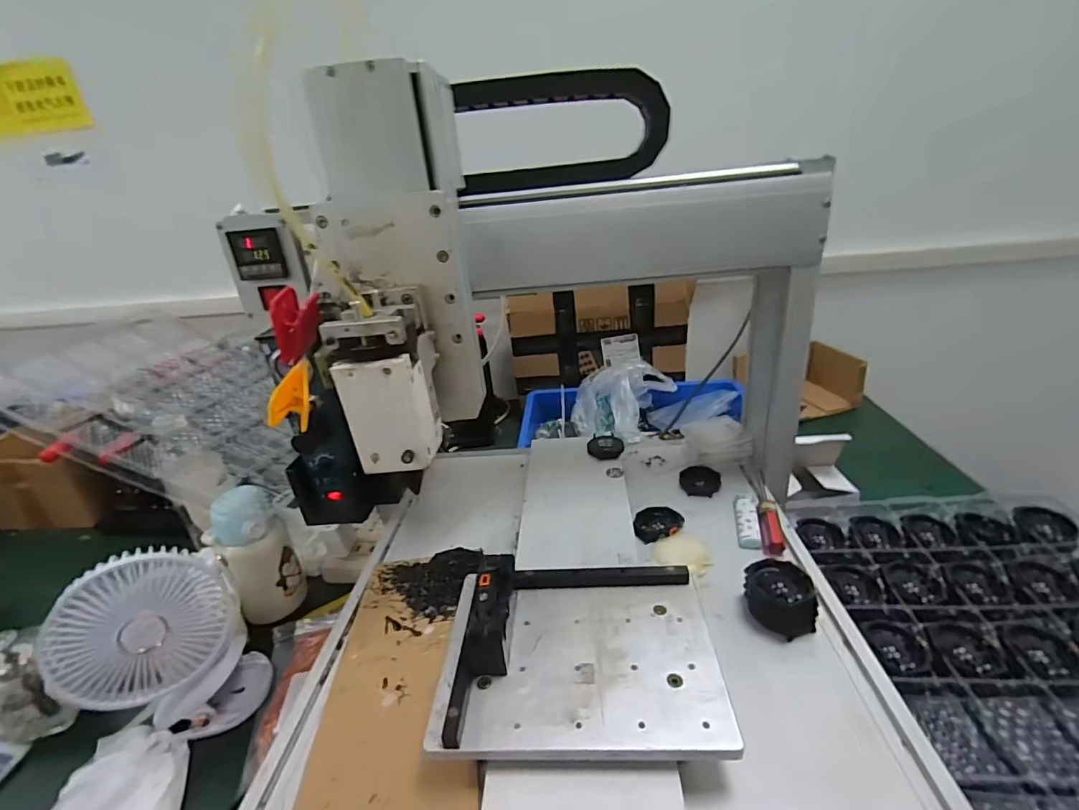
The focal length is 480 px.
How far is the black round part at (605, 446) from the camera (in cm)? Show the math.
Edges: (586, 447), (624, 447)
Physical size ≈ 5.1 cm
Apparent size = 624 - 586 = 38 px
Distance from the camera = focal length * physical size / apparent size = 480 * 5.1 / 38 = 64.4 cm
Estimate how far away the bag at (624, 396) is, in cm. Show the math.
Edges: (577, 390), (676, 390)
Physical size ≈ 19.3 cm
Apparent size = 676 - 577 = 99 px
Distance from the camera = focal length * physical size / apparent size = 480 * 19.3 / 99 = 93.6 cm
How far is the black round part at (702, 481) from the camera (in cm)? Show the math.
Edges: (678, 481), (721, 481)
Physical size ≈ 5.2 cm
Apparent size = 721 - 678 = 43 px
Distance from the camera = focal length * physical size / apparent size = 480 * 5.2 / 43 = 58.0 cm
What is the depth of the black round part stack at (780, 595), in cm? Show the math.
Edges: (787, 561), (787, 641)
Physical size ≈ 6.8 cm
Apparent size = 641 - 561 = 80 px
Distance from the camera = focal length * physical size / apparent size = 480 * 6.8 / 80 = 40.8 cm
